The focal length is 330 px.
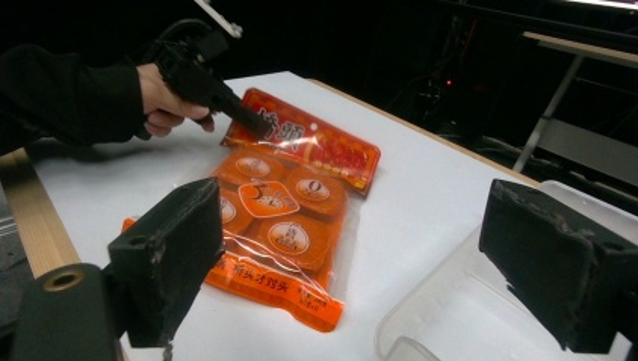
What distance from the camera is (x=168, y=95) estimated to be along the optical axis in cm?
34.3

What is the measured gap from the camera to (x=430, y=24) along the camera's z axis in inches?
59.46

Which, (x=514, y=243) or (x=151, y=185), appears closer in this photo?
(x=514, y=243)

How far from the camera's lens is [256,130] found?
389 millimetres

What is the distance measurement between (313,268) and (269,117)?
0.21 metres

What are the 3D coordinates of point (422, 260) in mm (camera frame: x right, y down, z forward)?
(99, 76, 313)

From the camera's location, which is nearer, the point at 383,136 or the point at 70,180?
the point at 70,180

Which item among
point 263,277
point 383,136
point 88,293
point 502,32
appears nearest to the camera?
point 88,293

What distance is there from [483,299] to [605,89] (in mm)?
1808

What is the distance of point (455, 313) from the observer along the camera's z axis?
0.27 m

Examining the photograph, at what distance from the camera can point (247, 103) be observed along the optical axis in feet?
1.29

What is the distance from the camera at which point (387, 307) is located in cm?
26.4

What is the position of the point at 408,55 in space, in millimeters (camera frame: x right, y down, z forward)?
(444, -619, 1618)

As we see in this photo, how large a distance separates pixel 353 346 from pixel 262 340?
64 millimetres

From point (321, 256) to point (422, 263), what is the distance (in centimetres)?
10.4

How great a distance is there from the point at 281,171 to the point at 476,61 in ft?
6.41

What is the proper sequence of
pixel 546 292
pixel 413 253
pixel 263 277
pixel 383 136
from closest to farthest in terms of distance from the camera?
pixel 546 292, pixel 263 277, pixel 413 253, pixel 383 136

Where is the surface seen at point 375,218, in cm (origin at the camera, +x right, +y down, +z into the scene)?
(6.2, 4.1, 35.8)

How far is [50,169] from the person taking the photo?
35.4cm

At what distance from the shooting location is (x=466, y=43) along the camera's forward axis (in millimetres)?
1916

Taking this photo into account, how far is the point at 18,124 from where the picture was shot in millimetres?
302

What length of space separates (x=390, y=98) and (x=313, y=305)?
1.66 metres

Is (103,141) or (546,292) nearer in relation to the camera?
(546,292)
